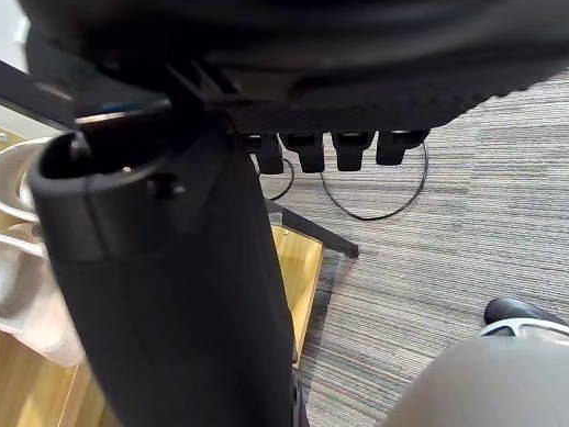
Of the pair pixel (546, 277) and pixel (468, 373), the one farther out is pixel (546, 277).
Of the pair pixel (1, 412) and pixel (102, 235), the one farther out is pixel (1, 412).
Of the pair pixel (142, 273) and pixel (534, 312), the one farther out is pixel (534, 312).
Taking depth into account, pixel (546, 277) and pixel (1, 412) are 70.4 cm apart.
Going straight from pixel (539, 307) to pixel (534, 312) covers 1.5 cm.
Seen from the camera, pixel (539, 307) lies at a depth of 46.6 cm.
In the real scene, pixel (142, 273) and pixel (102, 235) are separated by 0.7 cm, point to point.
